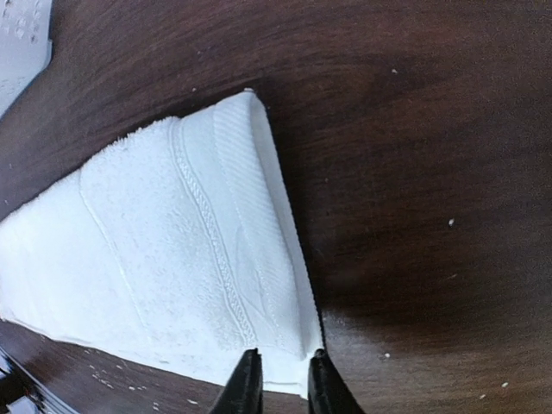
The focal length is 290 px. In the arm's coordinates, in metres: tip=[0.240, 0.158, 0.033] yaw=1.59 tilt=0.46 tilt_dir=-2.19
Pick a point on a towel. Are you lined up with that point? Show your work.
Towel: at (158, 258)
Going straight down, the gripper lands at: (296, 343)
Offset right in the picture ≈ -0.064 m
Offset up in the picture ≈ 0.028 m
Picture right, in the arm's axes = (cos(yaw), sin(yaw)) = (cos(1.59), sin(1.59)) = (-0.019, 1.000)
Picture up, in the arm's axes = (-sin(yaw), cos(yaw)) = (-1.000, -0.019)
Move = offset right · picture right + offset up · picture up = -0.064 · (-0.019, 1.000) + 0.028 · (-1.000, -0.019) = (-0.027, -0.065) m
Target = tip + move = (0.240, 0.158) + (-0.027, -0.065) = (0.213, 0.093) m
Distance to move = √((-0.027)² + (-0.065)²) = 0.070 m
Lined up (within 0.02 m)? 0.070 ≥ 0.02, so no
